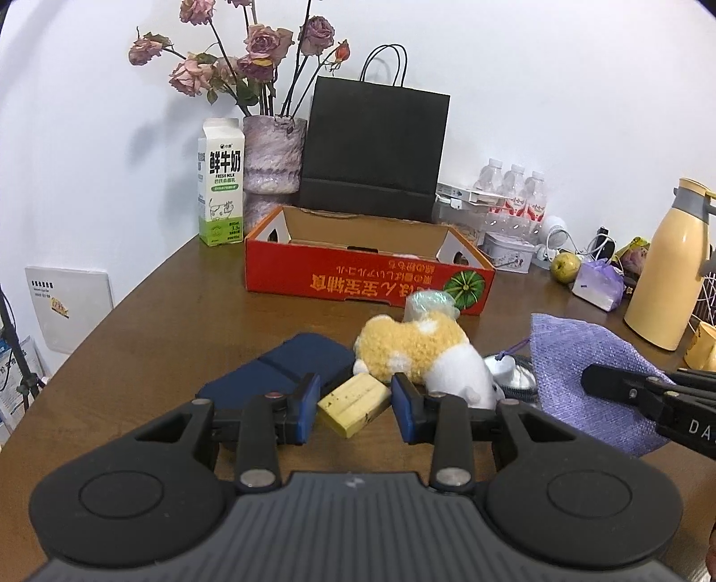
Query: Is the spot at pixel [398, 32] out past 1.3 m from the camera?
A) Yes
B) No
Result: B) No
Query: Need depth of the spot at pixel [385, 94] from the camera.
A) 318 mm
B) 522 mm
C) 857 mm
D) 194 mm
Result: B) 522 mm
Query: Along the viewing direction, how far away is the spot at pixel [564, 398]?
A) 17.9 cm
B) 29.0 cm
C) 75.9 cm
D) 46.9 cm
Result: A) 17.9 cm
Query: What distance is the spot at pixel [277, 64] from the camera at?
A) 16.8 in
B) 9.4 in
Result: A) 16.8 in
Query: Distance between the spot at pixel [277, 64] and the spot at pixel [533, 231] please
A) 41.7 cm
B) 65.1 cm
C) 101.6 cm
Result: B) 65.1 cm
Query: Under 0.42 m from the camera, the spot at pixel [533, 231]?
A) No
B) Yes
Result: A) No
